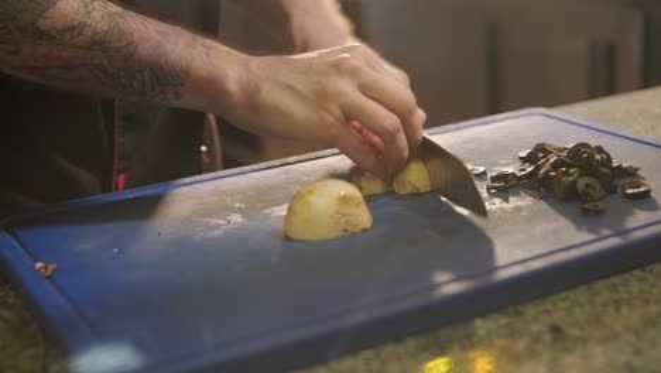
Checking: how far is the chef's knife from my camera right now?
1.057 meters
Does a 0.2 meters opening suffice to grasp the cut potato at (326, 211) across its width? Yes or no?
Yes
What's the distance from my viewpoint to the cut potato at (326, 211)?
0.993 meters
